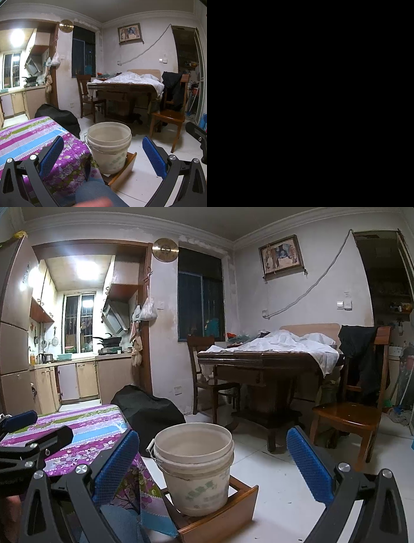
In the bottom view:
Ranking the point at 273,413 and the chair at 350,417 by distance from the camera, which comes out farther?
point at 273,413
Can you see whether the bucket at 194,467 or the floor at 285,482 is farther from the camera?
floor
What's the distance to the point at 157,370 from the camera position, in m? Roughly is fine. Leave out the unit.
1.9
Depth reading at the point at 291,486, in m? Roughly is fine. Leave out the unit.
0.8
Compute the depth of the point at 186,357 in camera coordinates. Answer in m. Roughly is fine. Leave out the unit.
2.1
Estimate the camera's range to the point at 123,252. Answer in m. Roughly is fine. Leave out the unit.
1.6
